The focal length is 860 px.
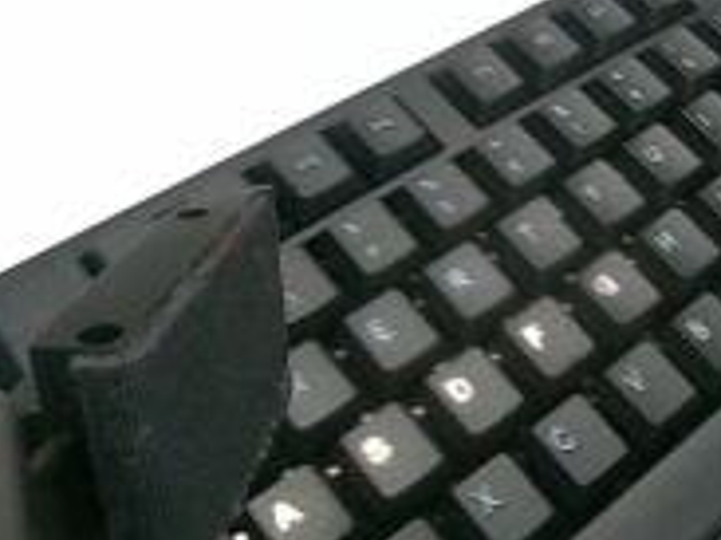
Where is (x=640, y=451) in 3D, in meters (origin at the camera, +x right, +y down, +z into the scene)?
(0.052, 0.034, 0.152)

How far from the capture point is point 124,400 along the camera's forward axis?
3.02 inches

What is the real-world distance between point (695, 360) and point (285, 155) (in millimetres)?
93

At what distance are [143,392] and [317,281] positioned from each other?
91mm

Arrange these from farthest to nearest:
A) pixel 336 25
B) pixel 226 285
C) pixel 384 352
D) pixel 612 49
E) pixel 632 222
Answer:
pixel 336 25
pixel 612 49
pixel 632 222
pixel 384 352
pixel 226 285

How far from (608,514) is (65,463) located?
3.84 inches

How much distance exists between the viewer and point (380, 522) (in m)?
0.146

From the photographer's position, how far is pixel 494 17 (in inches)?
9.47

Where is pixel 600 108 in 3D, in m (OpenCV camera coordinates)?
(0.057, -0.038, 0.199)

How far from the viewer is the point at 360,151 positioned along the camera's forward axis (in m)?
0.187

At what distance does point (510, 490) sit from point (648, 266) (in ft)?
0.195

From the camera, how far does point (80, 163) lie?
0.209 metres

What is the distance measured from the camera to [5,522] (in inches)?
2.58

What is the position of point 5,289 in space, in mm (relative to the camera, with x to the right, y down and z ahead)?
(-64, 4, 171)

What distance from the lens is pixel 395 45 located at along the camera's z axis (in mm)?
234

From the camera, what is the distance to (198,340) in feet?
0.291

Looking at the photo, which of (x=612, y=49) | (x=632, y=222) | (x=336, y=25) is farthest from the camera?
(x=336, y=25)

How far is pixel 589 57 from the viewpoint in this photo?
0.206 m

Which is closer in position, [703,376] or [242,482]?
[242,482]

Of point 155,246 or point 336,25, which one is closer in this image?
point 155,246

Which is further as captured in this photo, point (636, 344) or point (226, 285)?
point (636, 344)

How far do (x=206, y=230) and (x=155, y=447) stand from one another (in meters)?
0.028

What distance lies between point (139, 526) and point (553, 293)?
0.111 m
